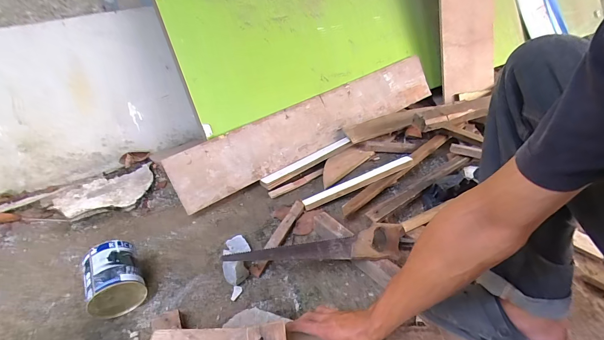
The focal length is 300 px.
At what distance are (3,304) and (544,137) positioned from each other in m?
1.051

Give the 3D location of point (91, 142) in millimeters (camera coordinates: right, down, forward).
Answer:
(-677, -90, 981)

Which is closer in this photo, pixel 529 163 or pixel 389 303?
pixel 529 163

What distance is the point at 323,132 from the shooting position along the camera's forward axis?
3.473 feet

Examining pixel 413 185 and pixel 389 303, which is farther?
pixel 413 185

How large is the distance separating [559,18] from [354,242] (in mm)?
1937

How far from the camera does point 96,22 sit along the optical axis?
34.48 inches

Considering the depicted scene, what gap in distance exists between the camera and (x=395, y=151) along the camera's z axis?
106.6 cm

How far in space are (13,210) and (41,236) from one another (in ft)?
0.523

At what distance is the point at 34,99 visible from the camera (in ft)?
2.948

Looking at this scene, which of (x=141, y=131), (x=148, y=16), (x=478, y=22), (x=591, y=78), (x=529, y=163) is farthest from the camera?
(x=478, y=22)

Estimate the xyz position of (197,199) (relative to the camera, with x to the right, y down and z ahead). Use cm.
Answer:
(-29.8, 8.4, 86.9)

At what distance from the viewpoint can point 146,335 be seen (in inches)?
25.34

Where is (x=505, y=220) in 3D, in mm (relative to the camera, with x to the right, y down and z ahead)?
(212, 52, 317)

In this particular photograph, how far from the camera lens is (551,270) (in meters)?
0.476

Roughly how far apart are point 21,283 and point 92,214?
0.215 metres

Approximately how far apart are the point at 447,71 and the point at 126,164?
1.258m

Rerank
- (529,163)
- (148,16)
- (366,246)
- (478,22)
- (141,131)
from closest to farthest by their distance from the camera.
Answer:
1. (529,163)
2. (366,246)
3. (148,16)
4. (141,131)
5. (478,22)

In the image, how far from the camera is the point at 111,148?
1.009 metres

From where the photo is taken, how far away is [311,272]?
2.434 ft

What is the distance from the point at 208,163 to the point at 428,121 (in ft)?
2.217

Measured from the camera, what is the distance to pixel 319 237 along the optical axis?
0.814m

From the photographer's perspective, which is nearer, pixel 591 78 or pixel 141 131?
pixel 591 78
